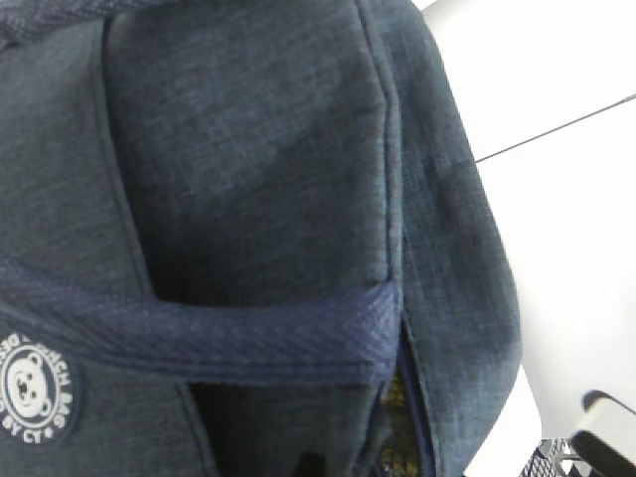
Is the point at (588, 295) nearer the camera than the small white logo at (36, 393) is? nope
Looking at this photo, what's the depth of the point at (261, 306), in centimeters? 12.8cm
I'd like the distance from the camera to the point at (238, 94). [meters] 0.126m
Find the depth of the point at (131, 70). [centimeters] 13.8cm
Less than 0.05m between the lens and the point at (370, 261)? nope
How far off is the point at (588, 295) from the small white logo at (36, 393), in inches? 28.7in
